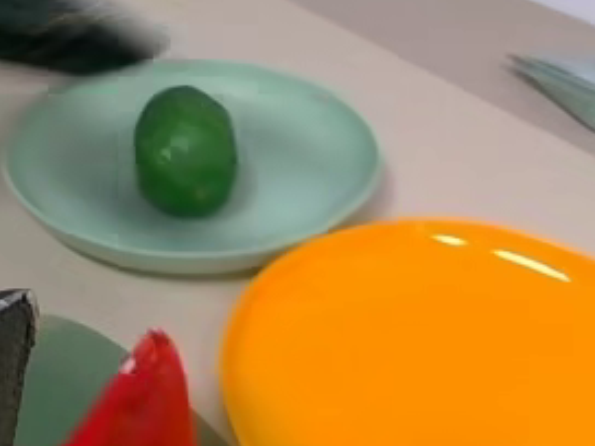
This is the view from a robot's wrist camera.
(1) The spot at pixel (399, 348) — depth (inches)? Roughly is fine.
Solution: I'd say 14 inches.
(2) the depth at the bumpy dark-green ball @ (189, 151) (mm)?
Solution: Approximately 415 millimetres.
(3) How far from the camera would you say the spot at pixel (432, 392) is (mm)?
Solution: It's about 338 millimetres away.
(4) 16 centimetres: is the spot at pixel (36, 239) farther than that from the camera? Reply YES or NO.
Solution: YES
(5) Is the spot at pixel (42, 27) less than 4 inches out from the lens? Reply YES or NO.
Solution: NO
